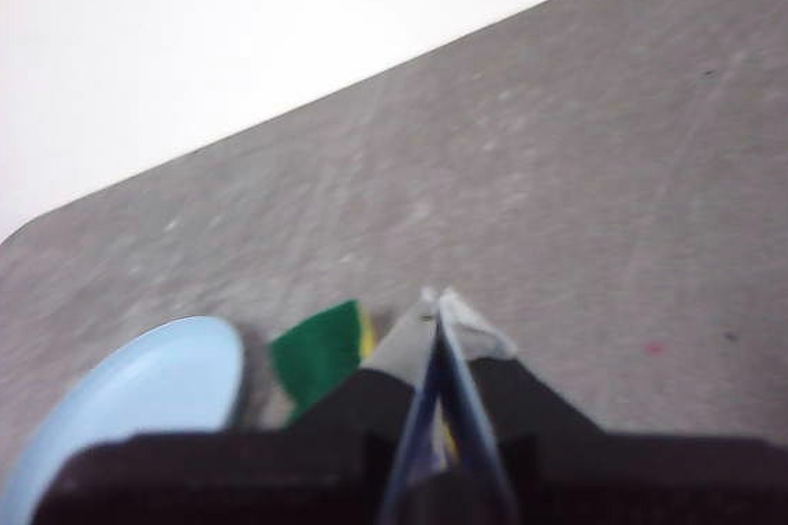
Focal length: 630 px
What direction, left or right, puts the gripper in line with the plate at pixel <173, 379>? I'm going with left.
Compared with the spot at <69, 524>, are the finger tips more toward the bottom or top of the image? The finger tips are nearer the top of the image than the spot at <69, 524>.
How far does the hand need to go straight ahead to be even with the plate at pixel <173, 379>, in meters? 0.291 meters ahead.
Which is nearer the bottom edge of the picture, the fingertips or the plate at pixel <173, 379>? The plate at pixel <173, 379> is nearer the bottom of the picture than the fingertips.
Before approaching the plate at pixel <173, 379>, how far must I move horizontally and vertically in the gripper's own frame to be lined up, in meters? Move the gripper 0.208 meters to the left and 0.245 meters down.
